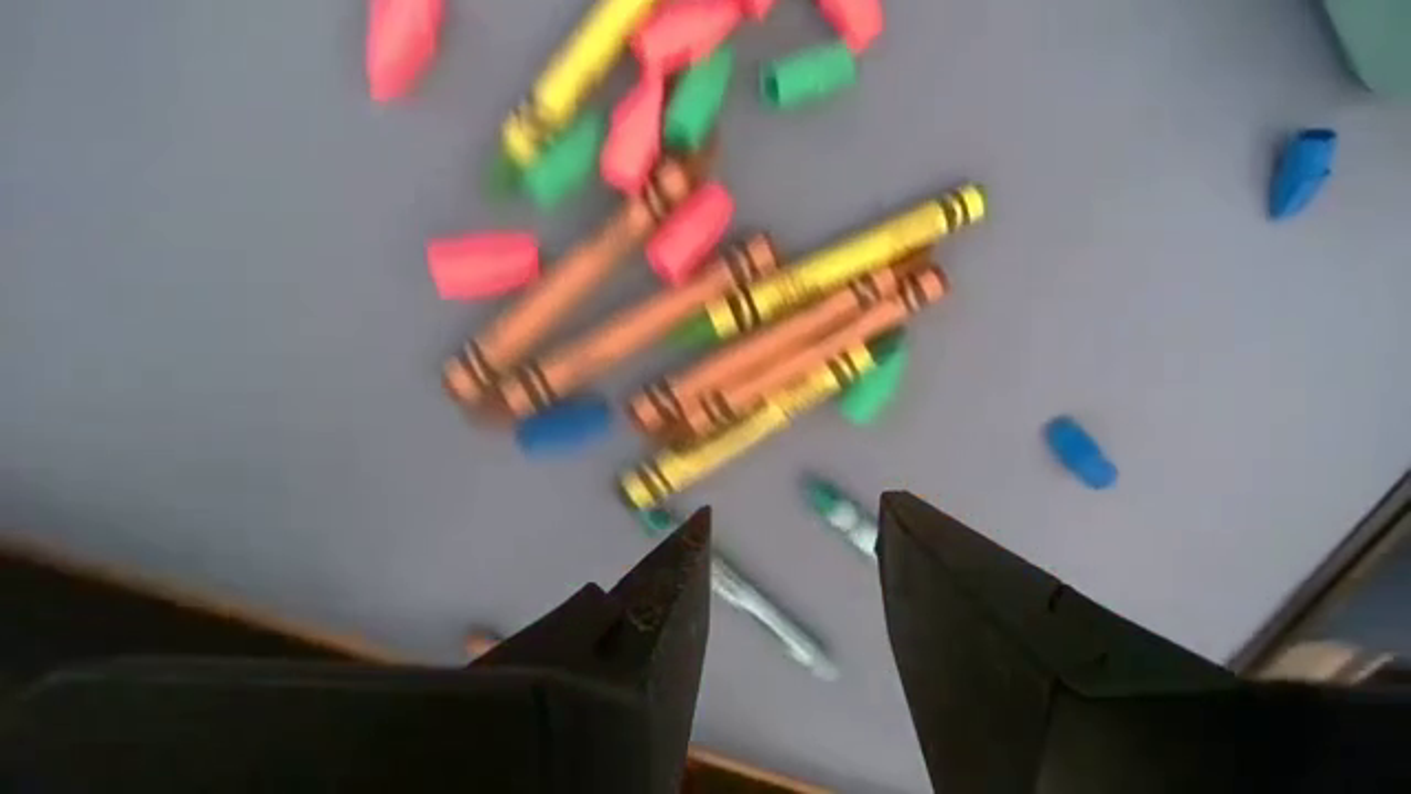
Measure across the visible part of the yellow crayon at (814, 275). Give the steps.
Actual span ≈ 8.1 cm
Endpoints: (711, 325), (984, 196)
Span in the image = sqrt((984 - 711)^2 + (325 - 196)^2) = 302 px
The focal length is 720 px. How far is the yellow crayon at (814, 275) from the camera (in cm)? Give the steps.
Depth = focal length * actual span / span in the image = 720 * 8.1 / 302 = 19.3 cm
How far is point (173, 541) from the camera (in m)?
0.20
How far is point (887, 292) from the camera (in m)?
0.19
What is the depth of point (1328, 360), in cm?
23.9
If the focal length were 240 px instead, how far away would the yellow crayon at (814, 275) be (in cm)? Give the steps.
Depth = focal length * actual span / span in the image = 240 * 8.1 / 302 = 6.4 cm
